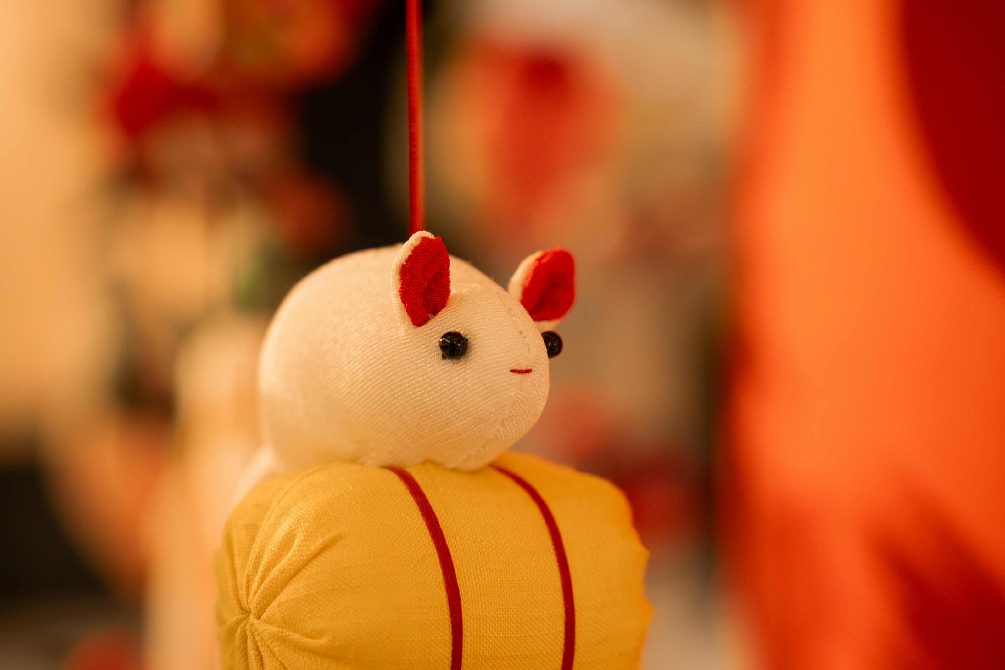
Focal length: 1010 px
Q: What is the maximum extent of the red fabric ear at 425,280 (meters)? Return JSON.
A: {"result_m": 0.013}
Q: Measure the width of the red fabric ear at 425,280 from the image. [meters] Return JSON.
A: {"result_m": 0.007}
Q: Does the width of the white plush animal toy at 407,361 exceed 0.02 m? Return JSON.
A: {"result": true}
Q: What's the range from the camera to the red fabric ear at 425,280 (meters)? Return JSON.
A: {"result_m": 0.144}
